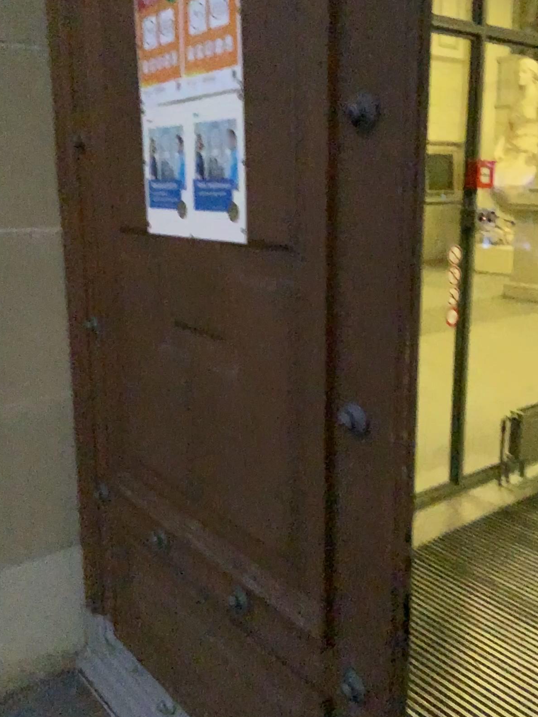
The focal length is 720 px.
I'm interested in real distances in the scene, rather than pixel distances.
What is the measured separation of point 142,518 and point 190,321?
67cm

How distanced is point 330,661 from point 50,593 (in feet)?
4.08

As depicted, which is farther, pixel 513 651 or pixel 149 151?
pixel 513 651

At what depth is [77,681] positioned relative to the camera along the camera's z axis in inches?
93.3

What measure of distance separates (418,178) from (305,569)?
2.69ft

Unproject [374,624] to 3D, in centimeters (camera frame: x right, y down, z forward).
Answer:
(19, 47, 131)

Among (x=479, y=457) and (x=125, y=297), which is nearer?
(x=125, y=297)

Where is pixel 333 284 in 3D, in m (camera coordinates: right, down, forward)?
(0.11, -0.13, 1.27)

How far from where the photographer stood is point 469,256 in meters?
3.64

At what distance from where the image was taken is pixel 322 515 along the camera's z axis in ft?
4.62

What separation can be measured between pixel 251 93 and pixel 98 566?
1.62 meters

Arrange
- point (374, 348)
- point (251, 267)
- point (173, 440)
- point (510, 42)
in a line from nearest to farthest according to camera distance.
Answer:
point (374, 348) < point (251, 267) < point (173, 440) < point (510, 42)

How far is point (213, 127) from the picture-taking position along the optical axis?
1499mm

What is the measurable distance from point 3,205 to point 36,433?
0.70 metres

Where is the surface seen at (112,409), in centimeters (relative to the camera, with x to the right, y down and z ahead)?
(-46, 15, 212)

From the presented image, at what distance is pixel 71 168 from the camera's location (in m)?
2.09

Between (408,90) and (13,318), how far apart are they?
1.47 metres

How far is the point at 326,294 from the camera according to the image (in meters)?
1.28

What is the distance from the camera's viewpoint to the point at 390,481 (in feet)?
3.94

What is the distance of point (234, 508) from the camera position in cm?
167

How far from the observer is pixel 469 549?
10.8 feet

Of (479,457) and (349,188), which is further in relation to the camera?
(479,457)

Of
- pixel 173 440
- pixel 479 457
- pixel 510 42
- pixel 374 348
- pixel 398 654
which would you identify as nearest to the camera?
pixel 374 348
